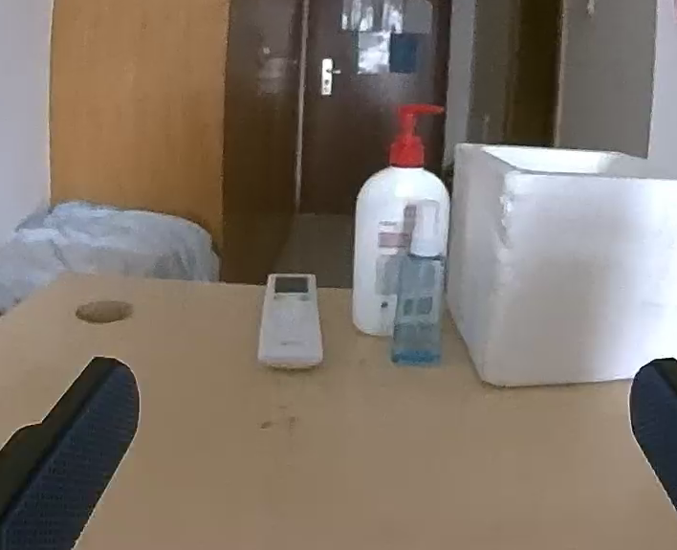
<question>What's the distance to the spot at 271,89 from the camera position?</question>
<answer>Approximately 8.1 feet.</answer>
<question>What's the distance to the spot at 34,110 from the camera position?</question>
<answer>Approximately 5.1 feet.</answer>
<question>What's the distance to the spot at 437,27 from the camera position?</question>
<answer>Approximately 12.5 feet.</answer>
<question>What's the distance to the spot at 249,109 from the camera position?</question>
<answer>Approximately 6.6 feet.</answer>
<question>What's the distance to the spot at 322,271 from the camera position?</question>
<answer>Approximately 9.8 feet.</answer>
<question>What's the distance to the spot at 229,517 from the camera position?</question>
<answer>Approximately 0.9 feet.</answer>
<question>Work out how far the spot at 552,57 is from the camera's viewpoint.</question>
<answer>Approximately 8.8 feet.</answer>
